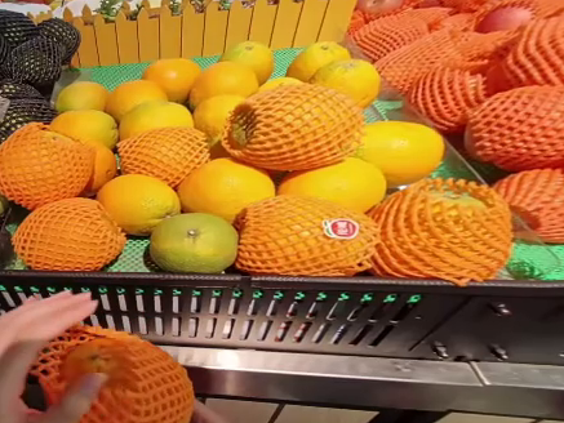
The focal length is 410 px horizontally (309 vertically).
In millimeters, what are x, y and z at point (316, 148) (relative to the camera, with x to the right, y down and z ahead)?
(21, -64, 374)

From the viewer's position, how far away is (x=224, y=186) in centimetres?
38.4

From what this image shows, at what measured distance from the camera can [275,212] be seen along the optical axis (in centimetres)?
34.1

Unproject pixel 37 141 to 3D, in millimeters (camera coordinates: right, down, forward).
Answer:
(-189, -83, 302)

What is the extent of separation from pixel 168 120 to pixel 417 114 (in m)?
0.282

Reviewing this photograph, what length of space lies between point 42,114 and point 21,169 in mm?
230

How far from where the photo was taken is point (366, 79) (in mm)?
585

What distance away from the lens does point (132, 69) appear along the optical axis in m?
0.592

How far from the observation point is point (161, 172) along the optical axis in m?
0.405

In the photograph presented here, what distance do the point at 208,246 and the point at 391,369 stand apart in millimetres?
265

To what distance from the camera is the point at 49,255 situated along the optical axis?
0.957ft

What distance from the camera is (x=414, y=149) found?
0.469m

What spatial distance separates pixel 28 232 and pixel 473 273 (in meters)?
0.336

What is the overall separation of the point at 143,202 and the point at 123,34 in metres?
0.550

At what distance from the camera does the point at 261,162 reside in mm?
381

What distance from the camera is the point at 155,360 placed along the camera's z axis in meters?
0.232

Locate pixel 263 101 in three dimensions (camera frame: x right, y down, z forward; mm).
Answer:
(-17, -114, 359)
